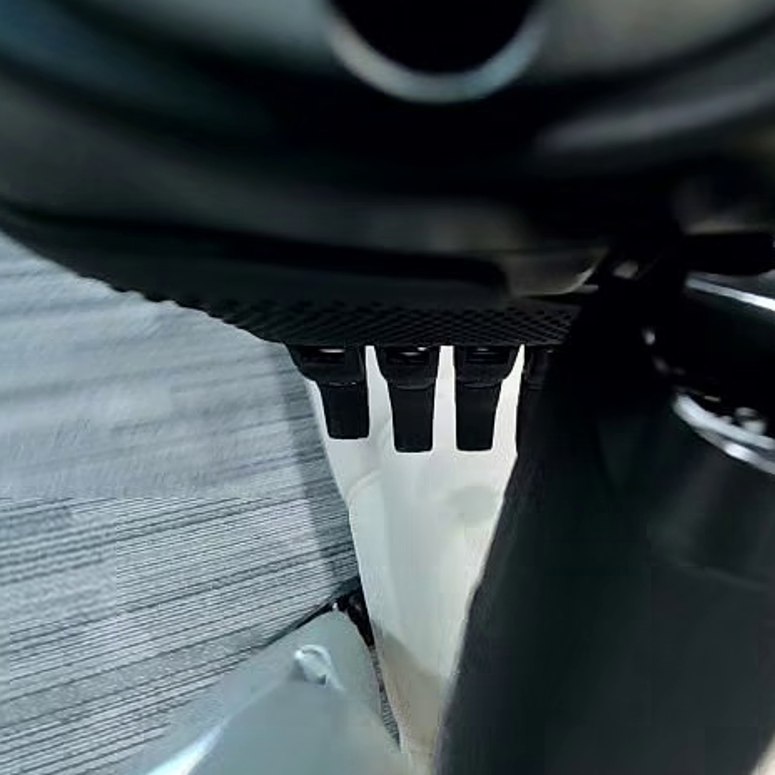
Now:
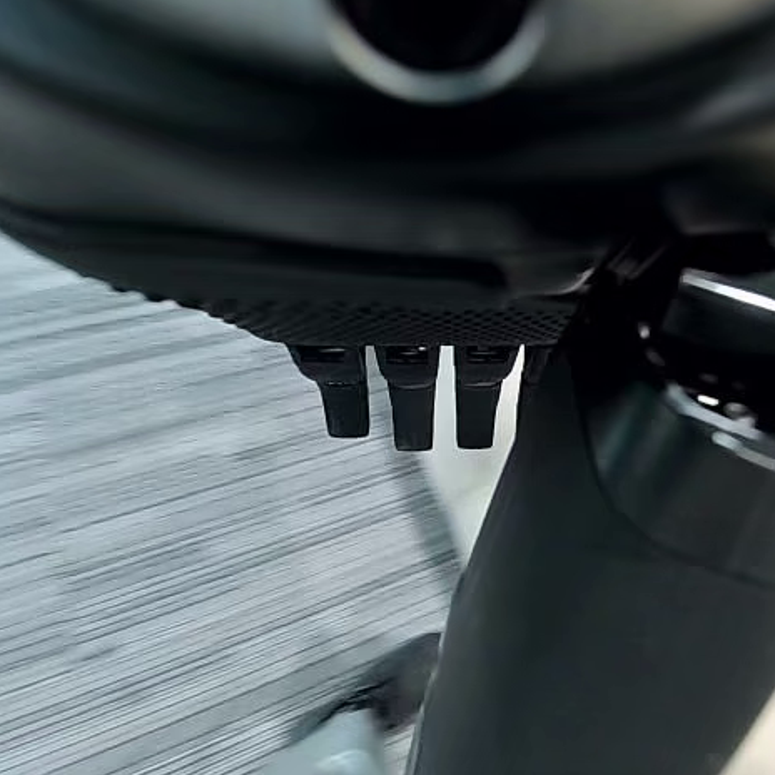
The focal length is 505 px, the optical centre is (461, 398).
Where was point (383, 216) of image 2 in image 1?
on the gripper
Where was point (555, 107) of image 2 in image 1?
on the gripper
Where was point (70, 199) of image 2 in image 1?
on the gripper
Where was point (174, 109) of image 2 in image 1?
on the gripper
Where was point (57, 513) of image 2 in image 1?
out of view
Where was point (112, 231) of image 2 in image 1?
on the gripper
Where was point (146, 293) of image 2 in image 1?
on the gripper
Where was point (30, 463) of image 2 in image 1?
out of view
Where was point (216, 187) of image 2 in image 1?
on the gripper
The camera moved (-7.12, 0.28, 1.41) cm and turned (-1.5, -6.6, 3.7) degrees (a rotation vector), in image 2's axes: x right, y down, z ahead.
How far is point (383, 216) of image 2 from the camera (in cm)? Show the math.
In image 1: it moves with the camera, so can't triangulate
Depth ≈ 5.9 cm
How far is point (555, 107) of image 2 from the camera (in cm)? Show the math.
In image 1: it moves with the camera, so can't triangulate
Depth ≈ 4.9 cm
